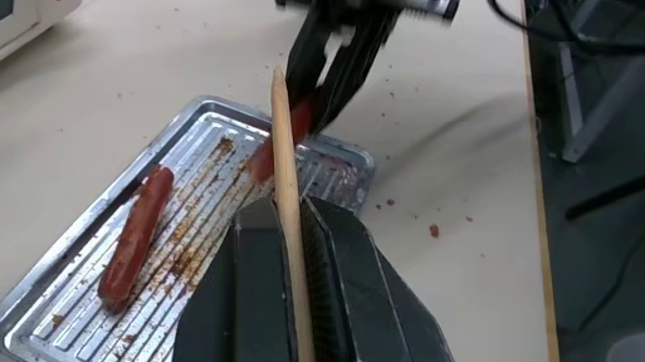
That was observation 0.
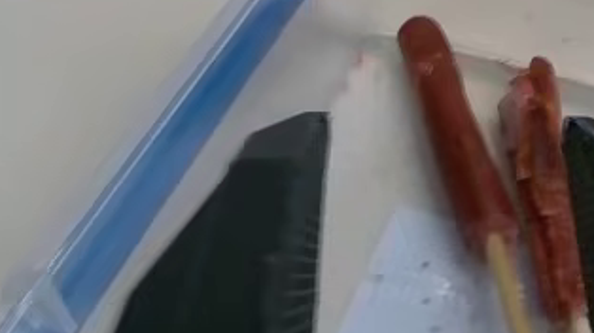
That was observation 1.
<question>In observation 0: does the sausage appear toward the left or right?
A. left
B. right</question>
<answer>A.</answer>
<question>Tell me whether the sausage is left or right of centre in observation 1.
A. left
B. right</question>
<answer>B.</answer>
